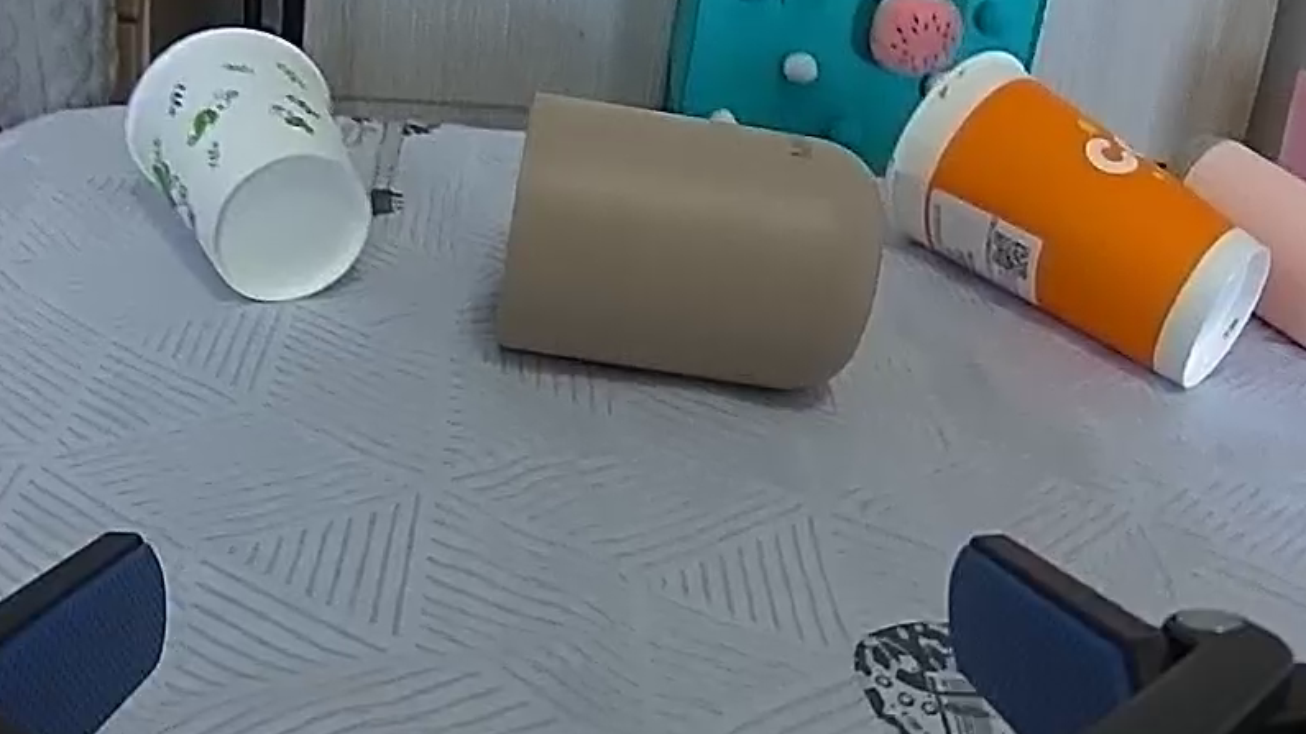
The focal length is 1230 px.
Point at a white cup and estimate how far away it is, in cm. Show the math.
Pixel: (252, 183)
Opposite edges: (181, 217), (331, 107)
Apparent size = √((331 - 181)² + (217 - 107)²) = 186 px
True size ≈ 5.9 cm
Distance from the camera = focal length · true size / apparent size = 1230 · 5.9 / 186 = 39.0 cm
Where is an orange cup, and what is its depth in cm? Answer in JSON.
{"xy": [1081, 240], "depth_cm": 40.6}
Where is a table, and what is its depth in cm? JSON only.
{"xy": [465, 544], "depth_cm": 28.2}
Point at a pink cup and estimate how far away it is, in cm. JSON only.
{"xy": [1295, 268], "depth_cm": 43.4}
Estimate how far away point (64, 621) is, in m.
0.11
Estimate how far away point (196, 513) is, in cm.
27.9
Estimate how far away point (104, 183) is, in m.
0.43
